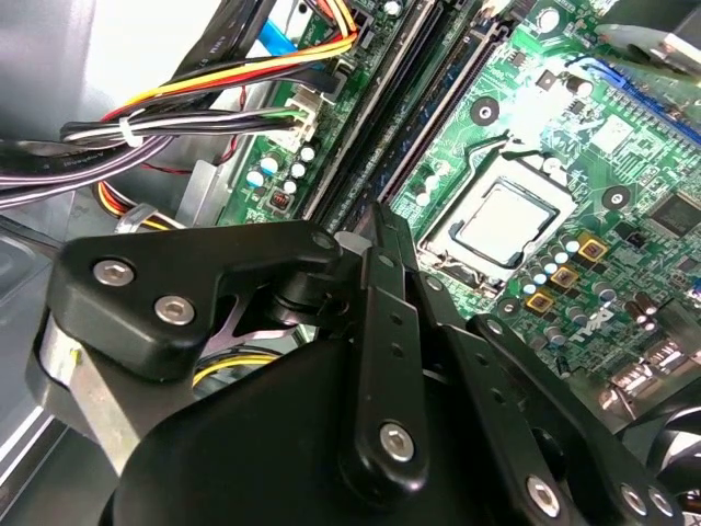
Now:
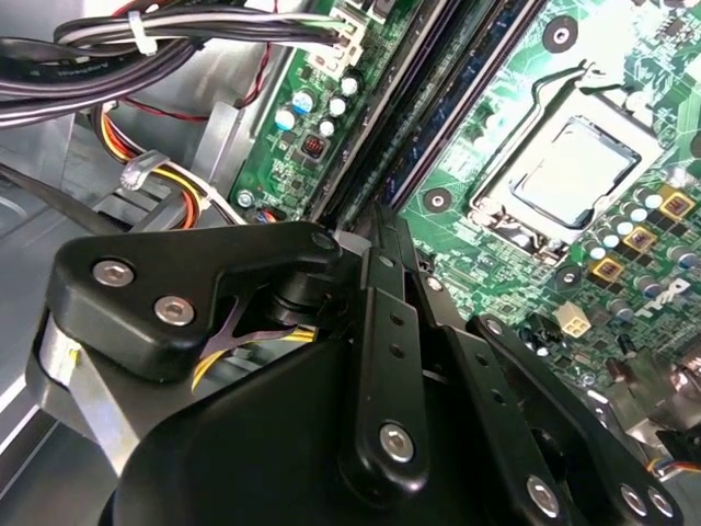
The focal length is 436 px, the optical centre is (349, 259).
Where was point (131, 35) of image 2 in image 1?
[121, 135]
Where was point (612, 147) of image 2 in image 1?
[534, 202]
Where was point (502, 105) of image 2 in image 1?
[440, 166]
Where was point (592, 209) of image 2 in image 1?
[521, 252]
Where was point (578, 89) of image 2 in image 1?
[502, 155]
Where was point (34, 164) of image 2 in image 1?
[42, 223]
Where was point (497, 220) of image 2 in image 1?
[442, 260]
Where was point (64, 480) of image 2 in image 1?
[66, 487]
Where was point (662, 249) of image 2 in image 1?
[587, 284]
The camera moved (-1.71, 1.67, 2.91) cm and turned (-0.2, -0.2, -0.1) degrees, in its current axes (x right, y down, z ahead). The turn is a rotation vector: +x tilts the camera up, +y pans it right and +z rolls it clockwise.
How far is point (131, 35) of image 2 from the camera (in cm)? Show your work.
In image 1: (121, 135)
Lens distortion: small
Without the rotation = (121, 135) rotated by (0.2, 0.2, 0.1) degrees = (123, 133)
Shift in y = 133 - 35 = 98 px
Pixels from centre = 133 - 259 = -126 px
Depth = (focal length * move down - pixels from centre * move ahead) / shift = (436 * 1.67 - (-126) * 2.91) / 98 = (728.12 - (-366.66)) / 98 = 1094.78 / 98 = 11.2 cm
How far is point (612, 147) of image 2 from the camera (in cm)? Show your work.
In image 1: (534, 202)
Lens distortion: small
Without the rotation = (534, 202) rotated by (0.2, 0.2, 0.1) degrees = (536, 201)
Shift in x = 536 - 612 = -76 px
Pixels from centre = 536 - 349 = 187 px
Depth = (focal length * move right - pixels from centre * move ahead) / shift = (436 * (-1.71) - 187 * 2.91) / (-76) = (-745.56 - 544.17) / (-76) = -1289.73 / (-76) = 17.0 cm
